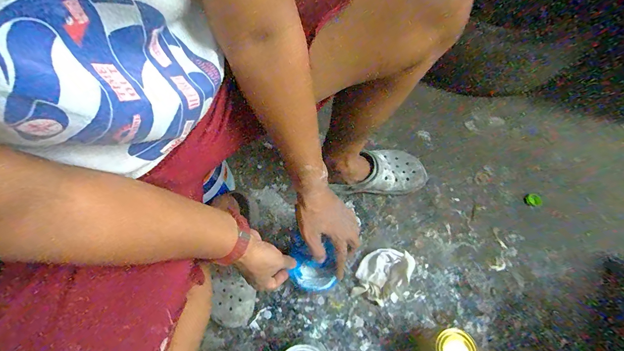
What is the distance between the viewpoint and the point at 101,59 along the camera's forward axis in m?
0.229

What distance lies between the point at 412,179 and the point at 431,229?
0.133 meters

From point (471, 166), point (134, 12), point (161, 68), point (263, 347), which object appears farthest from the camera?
point (471, 166)

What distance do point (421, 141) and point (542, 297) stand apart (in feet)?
1.450

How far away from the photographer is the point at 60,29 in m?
0.196

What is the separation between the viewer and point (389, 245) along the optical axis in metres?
0.719

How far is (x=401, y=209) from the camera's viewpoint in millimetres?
742

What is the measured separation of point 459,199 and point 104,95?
0.775m

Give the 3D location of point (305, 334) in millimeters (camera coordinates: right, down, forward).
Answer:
(-15, 339, 631)

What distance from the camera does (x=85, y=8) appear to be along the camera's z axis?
206mm

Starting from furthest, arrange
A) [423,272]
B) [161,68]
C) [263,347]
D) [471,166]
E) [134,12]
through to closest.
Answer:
[471,166], [423,272], [263,347], [161,68], [134,12]

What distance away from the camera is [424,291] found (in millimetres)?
677

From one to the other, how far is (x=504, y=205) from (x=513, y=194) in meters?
0.047

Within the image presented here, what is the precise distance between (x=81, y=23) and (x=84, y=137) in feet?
0.281

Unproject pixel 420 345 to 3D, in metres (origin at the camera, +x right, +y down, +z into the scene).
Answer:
(0.227, 0.356, 0.628)

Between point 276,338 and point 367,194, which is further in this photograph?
point 367,194

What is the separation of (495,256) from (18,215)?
84.6 centimetres

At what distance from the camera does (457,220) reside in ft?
2.456

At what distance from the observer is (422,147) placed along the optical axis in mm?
813

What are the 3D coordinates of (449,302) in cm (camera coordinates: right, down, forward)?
(30.8, 28.5, 67.5)

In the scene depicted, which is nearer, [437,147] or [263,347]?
[263,347]

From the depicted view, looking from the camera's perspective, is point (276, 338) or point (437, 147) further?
point (437, 147)

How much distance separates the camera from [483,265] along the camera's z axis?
0.713 metres
